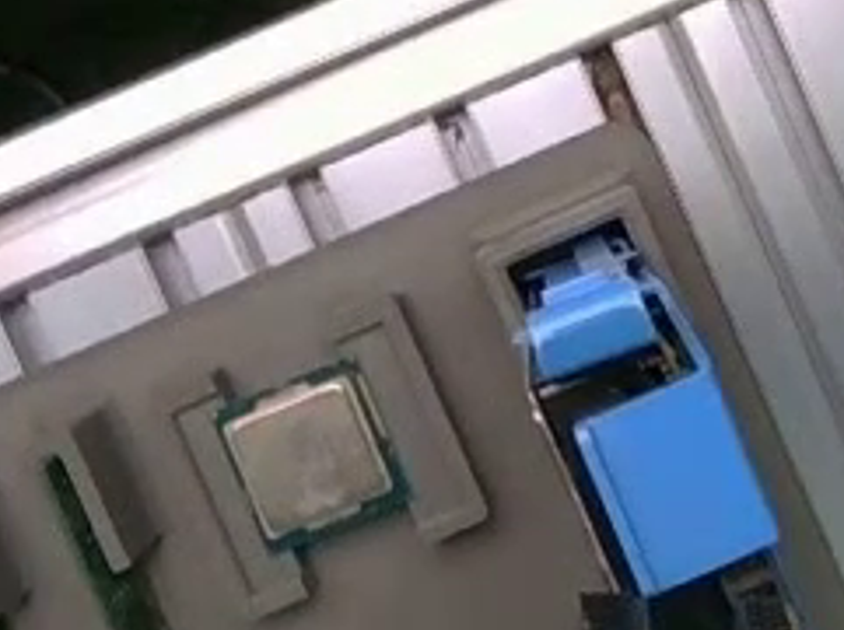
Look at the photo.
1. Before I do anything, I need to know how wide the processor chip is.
3.3 cm
